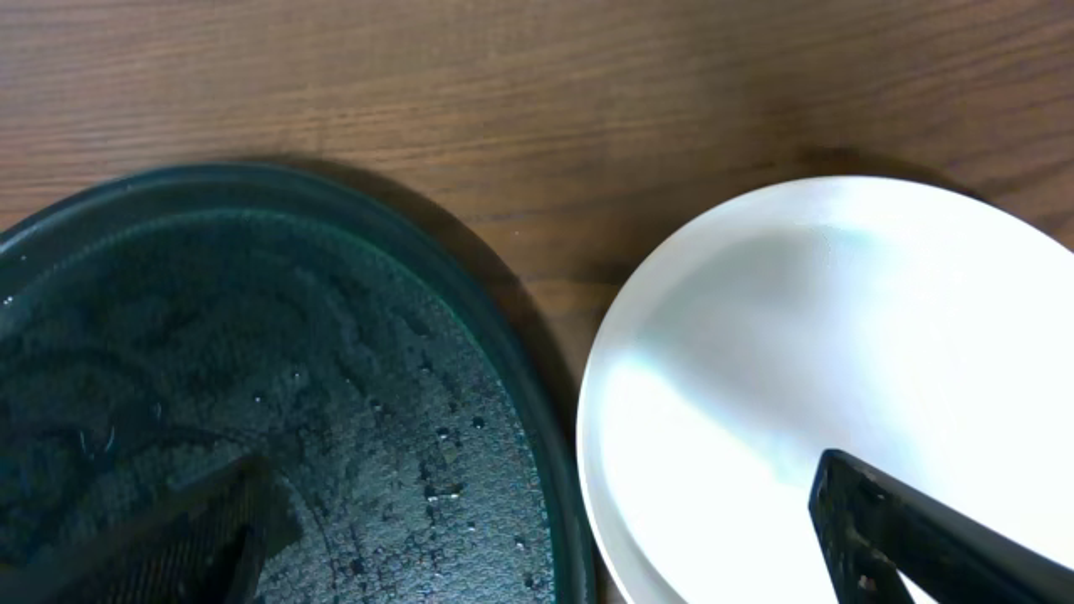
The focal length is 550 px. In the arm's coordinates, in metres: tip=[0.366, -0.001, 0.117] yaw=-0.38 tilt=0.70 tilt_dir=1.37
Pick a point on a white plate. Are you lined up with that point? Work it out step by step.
White plate: at (844, 317)
Where the gripper would land if lowered straight down: (575, 470)
Offset right in the picture ≈ 0.103 m
Offset up in the picture ≈ 0.057 m
Picture right, in the arm's axes = (cos(yaw), sin(yaw)) = (cos(-0.38), sin(-0.38)) = (0.929, -0.371)
Picture up, in the arm's axes = (-sin(yaw), cos(yaw)) = (0.371, 0.929)
Move = offset right · picture right + offset up · picture up = 0.103 · (0.929, -0.371) + 0.057 · (0.371, 0.929) = (0.117, 0.015) m
Target = tip + move = (0.366, -0.001) + (0.117, 0.015) = (0.483, 0.014) m
Distance to move = √(0.117² + 0.015²) = 0.118 m
Lined up (within 0.02 m)? 0.118 ≥ 0.02, so no
